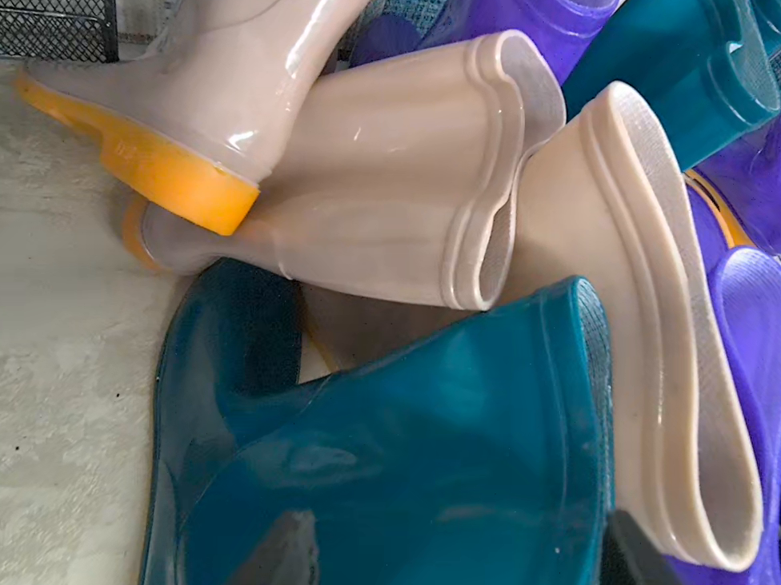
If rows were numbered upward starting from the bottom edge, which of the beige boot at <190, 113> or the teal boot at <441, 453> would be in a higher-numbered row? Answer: The beige boot
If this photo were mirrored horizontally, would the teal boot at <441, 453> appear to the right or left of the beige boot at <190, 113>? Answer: Left
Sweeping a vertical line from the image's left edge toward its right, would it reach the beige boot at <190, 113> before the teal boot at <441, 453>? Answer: Yes
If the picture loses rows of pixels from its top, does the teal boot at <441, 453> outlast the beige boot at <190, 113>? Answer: Yes
